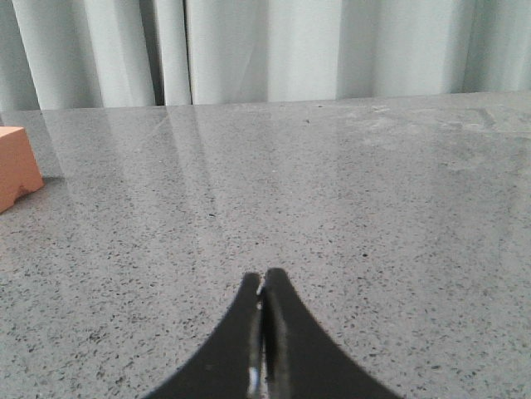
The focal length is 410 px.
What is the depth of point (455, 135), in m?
0.469
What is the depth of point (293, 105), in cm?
63.6
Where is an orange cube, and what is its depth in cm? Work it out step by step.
Location: (21, 179)
Opposite edges: (21, 127), (21, 195)
Size in the image = 195 - 127 = 68 px
Actual size ≈ 6.2 cm
Distance from the camera = focal length · actual size / size in the image = 410 · 6.2 / 68 = 37.4 cm
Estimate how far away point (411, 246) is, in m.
0.278
